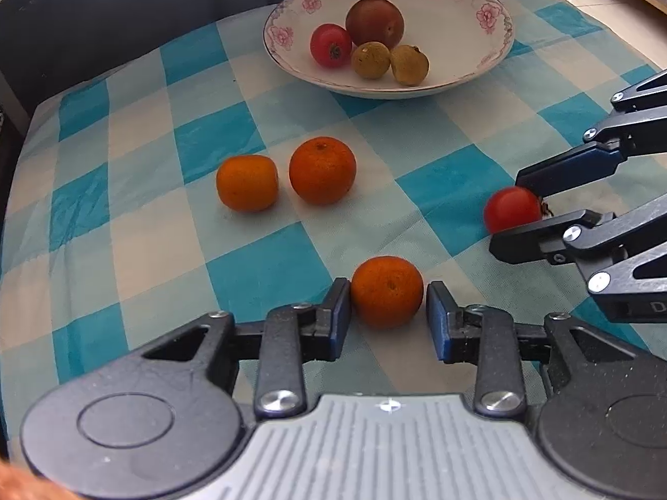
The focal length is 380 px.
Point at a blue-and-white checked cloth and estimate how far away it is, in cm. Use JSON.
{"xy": [148, 204], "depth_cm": 18.9}
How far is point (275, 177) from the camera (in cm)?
18.4
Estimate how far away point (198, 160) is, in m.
0.209
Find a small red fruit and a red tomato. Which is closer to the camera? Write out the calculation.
Small red fruit: pixel (330, 46), depth ≈ 22.6 cm
Red tomato: pixel (513, 209), depth ≈ 16.1 cm
Comparison: 16.1 < 22.6
Answer: red tomato
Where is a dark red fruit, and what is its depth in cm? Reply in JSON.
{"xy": [375, 22], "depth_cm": 23.1}
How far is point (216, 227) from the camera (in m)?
0.182
